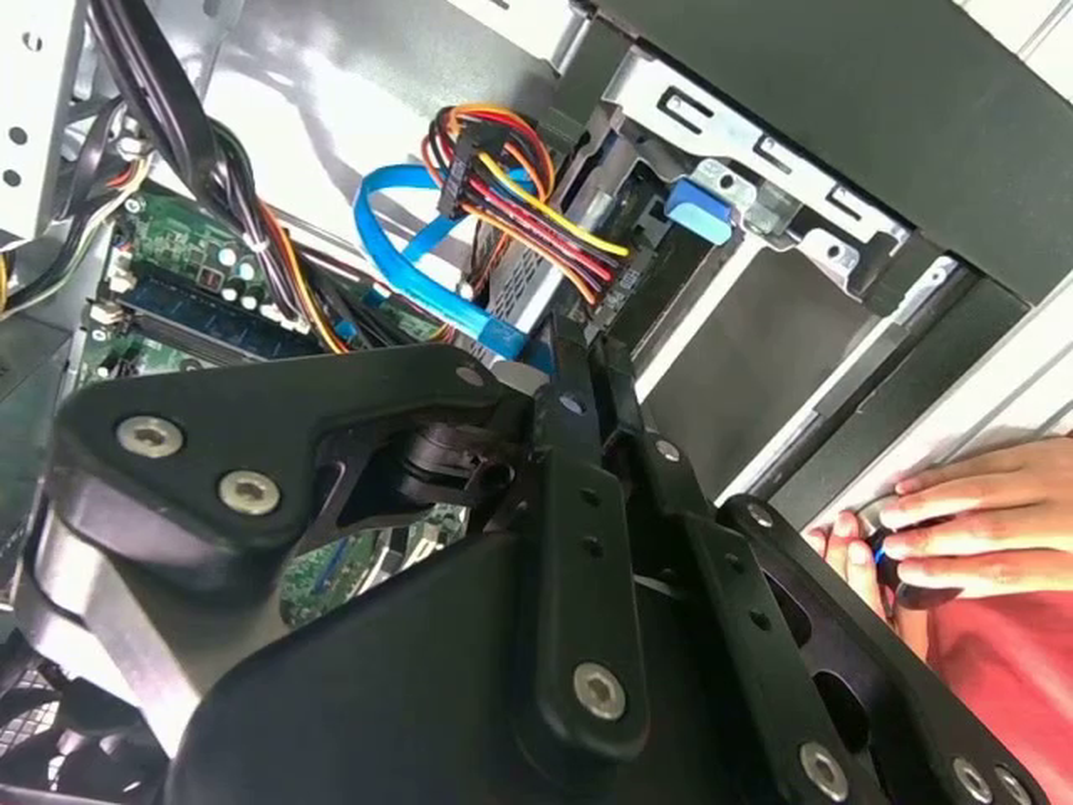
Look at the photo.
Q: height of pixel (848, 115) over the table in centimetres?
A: 17.9 cm
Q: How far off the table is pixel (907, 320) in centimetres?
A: 17.4 cm
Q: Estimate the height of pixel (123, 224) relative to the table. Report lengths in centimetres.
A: 2.3 cm
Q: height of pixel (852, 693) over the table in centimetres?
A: 26.7 cm
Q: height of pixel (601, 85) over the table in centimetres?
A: 17.4 cm
